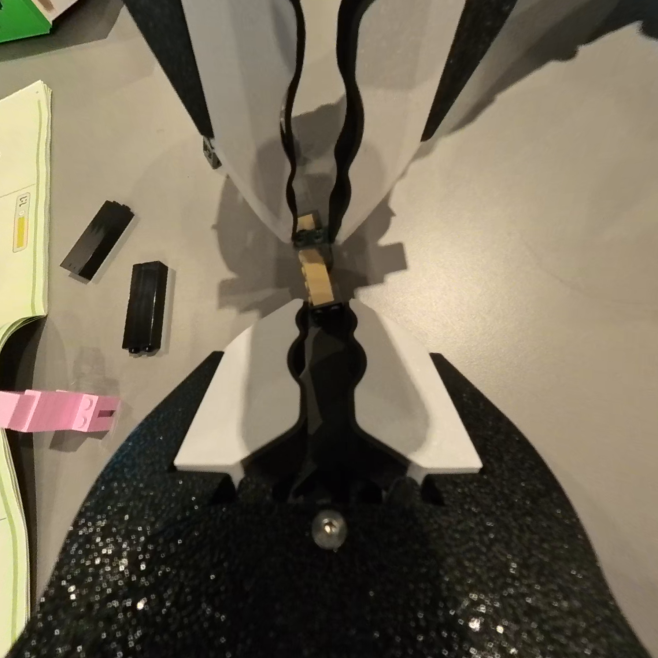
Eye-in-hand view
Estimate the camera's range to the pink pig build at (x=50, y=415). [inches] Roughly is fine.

Around 5 inches

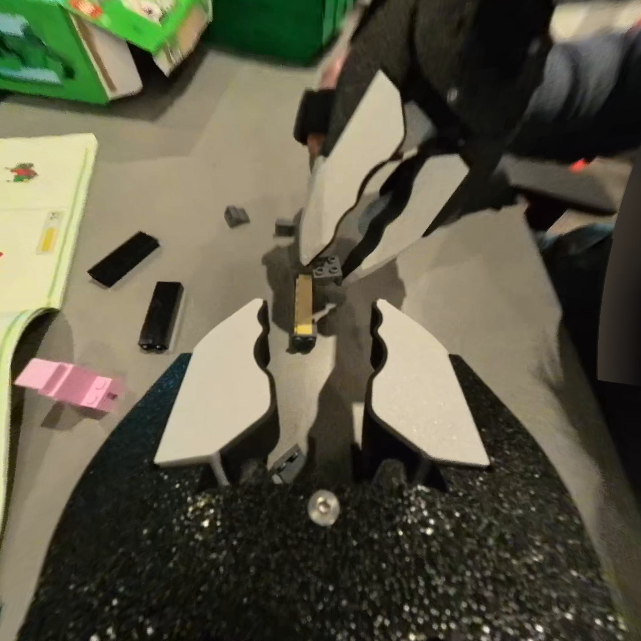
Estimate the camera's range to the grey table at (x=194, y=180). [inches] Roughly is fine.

Around 10 inches

